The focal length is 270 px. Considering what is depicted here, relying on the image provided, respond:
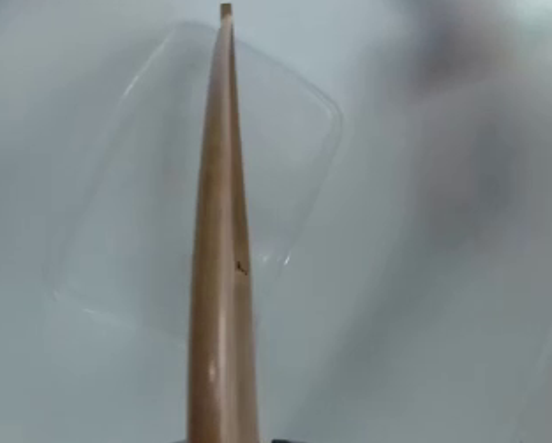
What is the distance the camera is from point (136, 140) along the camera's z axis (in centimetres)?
24.9

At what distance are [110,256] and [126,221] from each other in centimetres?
3.8

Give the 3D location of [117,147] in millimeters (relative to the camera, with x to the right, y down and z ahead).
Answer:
(-150, -80, 241)

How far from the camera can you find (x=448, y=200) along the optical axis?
320 mm

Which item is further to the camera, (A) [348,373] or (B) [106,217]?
(A) [348,373]

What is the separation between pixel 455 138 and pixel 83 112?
0.431 metres

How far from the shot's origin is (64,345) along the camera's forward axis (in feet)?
0.657

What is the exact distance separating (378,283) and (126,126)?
12.88 inches

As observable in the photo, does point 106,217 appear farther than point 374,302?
No

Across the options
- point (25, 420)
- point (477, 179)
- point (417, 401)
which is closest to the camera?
point (25, 420)

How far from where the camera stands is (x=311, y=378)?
287mm

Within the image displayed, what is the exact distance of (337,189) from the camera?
0.325 meters

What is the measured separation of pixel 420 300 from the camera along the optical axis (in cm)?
30.0

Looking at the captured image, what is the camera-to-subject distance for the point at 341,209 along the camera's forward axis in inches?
12.68

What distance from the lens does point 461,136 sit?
33.5cm

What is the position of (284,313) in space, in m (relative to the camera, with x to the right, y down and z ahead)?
(0.011, 0.102, 0.287)

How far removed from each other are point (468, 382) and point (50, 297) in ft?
1.583

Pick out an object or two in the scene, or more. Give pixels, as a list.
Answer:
- hanger [224, 300]
